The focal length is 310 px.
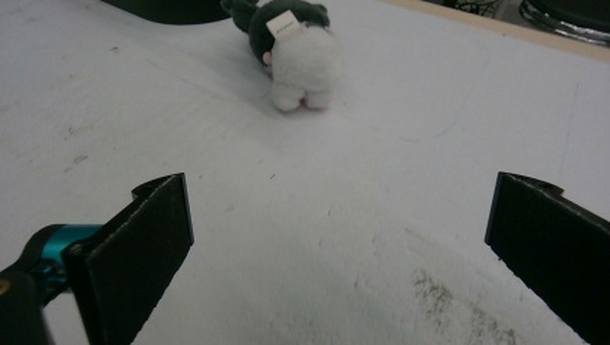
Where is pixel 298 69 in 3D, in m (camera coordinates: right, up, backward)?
(-0.004, 0.066, -0.200)

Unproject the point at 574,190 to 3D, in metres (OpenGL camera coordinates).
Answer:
(0.163, -0.011, -0.187)

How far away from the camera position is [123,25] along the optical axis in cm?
32.5

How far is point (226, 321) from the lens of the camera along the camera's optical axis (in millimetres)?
139

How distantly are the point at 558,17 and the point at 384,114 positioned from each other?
86.6 centimetres

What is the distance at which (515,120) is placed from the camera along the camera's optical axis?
22.8cm

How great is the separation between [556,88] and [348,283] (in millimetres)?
245

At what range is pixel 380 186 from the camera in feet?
0.620

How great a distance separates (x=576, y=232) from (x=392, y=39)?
0.917 ft

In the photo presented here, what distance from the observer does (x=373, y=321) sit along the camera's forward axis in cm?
13.9

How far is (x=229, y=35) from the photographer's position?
0.311 metres

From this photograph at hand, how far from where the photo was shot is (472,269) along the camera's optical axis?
155mm

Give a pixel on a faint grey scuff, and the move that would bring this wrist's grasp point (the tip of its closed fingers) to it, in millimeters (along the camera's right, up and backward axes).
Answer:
(438,293), offset (54, -51, -35)

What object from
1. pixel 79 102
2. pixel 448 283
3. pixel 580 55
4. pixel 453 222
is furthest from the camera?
pixel 580 55

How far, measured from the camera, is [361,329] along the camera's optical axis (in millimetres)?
137

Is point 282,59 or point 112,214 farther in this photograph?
point 282,59

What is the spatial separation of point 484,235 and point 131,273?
0.552 ft

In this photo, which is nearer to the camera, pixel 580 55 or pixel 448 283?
pixel 448 283
